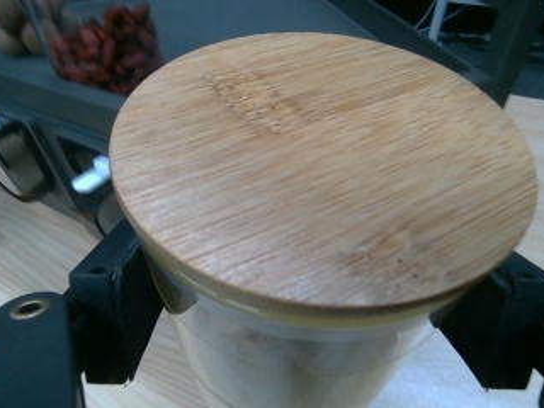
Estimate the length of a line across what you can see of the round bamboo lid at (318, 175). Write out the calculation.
Actual span ~ 7.1 cm
Endpoints: (113, 175), (534, 175)
Apparent span = 534 - 113 = 421 px
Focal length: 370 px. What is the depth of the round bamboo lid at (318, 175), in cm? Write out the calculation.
Depth = focal length * actual span / apparent span = 370 * 7.1 / 421 = 6.2 cm
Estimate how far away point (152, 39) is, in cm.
20.3
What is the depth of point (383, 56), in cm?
8.6
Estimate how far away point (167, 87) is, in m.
0.08
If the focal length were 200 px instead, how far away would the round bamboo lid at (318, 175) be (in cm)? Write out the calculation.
Depth = focal length * actual span / apparent span = 200 * 7.1 / 421 = 3.4 cm
